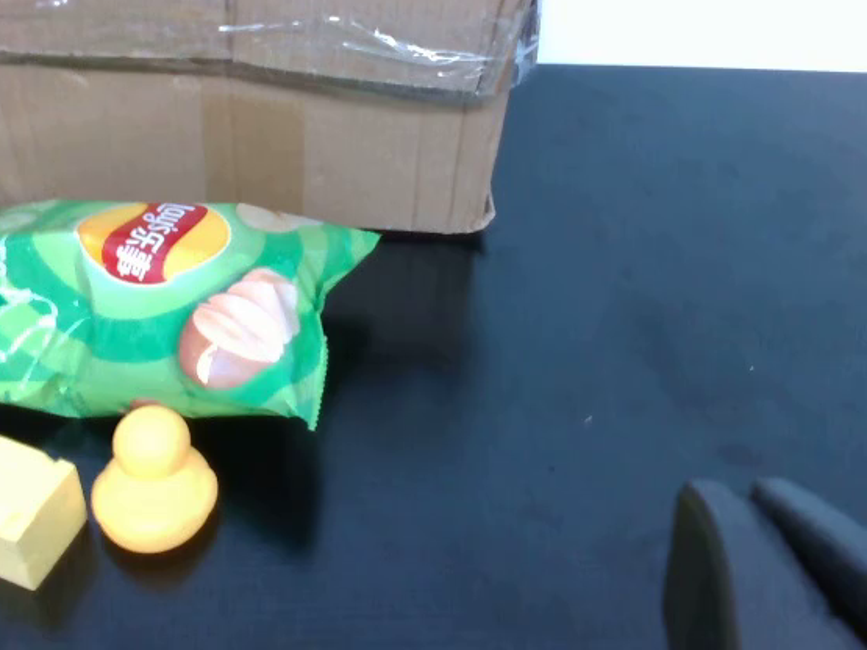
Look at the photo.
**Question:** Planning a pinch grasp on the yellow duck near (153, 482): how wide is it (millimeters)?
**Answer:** I'd estimate 44 millimeters.

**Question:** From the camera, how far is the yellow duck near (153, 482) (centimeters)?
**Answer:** The yellow duck near (153, 482) sits about 36 centimeters away.

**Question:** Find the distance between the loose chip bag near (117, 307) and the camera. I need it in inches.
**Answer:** I'd estimate 15 inches.

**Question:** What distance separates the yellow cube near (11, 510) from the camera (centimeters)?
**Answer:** The camera is 34 centimeters from the yellow cube near (11, 510).

